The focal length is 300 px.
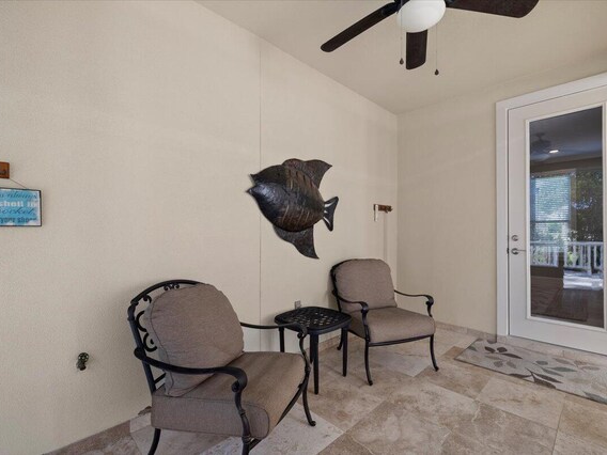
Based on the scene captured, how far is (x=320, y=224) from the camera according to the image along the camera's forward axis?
3096mm

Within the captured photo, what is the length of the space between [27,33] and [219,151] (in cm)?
114

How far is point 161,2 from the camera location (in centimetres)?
206

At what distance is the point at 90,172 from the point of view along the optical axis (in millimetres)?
1788

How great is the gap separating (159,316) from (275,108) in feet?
6.44

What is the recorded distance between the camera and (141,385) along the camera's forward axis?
1960 mm

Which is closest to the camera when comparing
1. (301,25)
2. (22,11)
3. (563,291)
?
(22,11)

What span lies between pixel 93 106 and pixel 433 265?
370cm

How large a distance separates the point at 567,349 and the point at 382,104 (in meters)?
3.35

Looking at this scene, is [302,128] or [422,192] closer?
[302,128]

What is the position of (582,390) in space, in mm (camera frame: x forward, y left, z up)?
(2215, -2171, -1264)

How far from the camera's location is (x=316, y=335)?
88.5 inches

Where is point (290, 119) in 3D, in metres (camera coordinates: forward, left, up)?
(2.83, 0.12, 1.03)

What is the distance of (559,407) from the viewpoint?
2017 mm

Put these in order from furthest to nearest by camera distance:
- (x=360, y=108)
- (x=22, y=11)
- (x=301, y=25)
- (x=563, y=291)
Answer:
(x=360, y=108), (x=563, y=291), (x=301, y=25), (x=22, y=11)

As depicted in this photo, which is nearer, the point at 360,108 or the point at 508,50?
the point at 508,50

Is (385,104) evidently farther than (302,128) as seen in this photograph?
Yes

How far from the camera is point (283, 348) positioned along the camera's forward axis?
7.84 ft

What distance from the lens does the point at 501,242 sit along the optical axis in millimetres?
3201

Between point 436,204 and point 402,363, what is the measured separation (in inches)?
79.1

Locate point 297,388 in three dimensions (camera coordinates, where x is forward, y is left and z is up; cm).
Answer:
(173, 3, -93)

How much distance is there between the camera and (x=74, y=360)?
1730mm

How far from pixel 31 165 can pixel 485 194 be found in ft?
12.8
